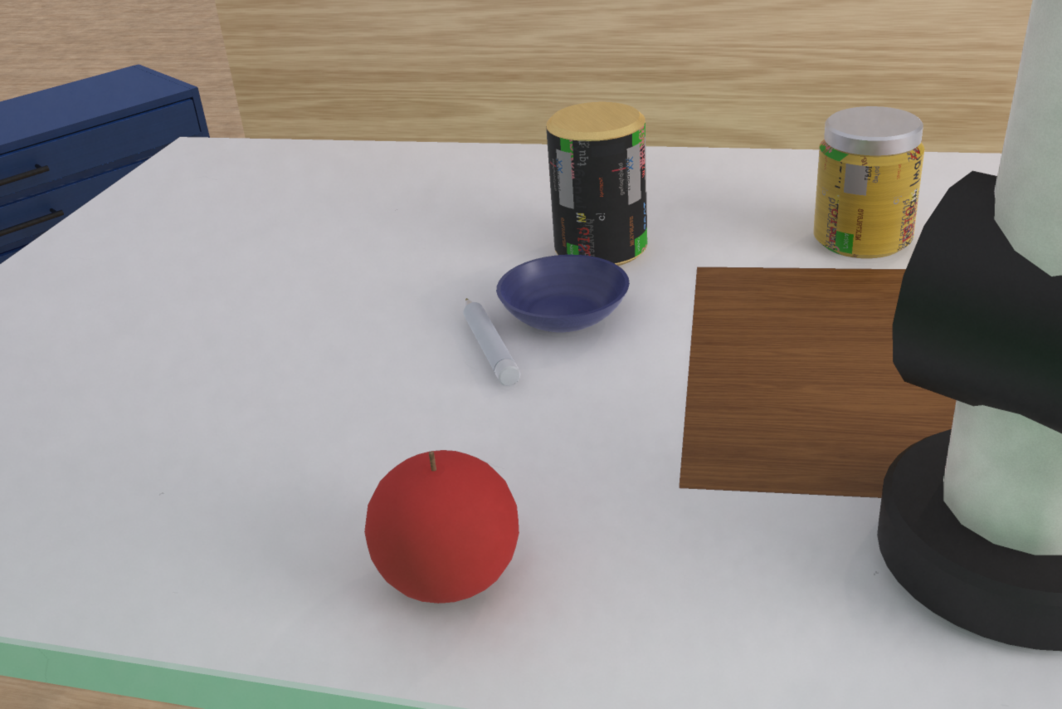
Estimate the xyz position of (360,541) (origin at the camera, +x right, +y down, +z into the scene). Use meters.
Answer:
(-0.092, 0.101, 0.580)

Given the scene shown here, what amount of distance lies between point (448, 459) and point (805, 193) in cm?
52.0

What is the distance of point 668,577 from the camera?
54.0 centimetres

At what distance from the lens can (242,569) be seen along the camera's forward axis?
1.863 ft

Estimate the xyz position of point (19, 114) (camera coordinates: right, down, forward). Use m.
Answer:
(-1.022, -0.478, 2.146)

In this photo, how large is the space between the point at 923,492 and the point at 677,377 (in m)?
0.201

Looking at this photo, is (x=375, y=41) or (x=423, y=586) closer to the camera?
(x=423, y=586)

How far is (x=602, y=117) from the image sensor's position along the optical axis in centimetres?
79.8

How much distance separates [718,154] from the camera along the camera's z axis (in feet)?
3.311

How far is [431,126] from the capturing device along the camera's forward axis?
1.253 meters

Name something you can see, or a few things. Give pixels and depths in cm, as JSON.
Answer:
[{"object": "can", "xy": [598, 181], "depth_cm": 78.8}, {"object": "jar", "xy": [869, 181], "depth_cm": 77.4}]

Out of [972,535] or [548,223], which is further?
[548,223]

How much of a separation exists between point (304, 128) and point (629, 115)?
0.614m

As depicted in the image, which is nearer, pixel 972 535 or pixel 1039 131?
pixel 1039 131

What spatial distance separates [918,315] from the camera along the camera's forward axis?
1.499ft

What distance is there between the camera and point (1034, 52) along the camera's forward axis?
409 millimetres

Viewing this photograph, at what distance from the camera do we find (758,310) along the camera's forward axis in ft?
2.484

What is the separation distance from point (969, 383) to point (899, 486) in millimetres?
92
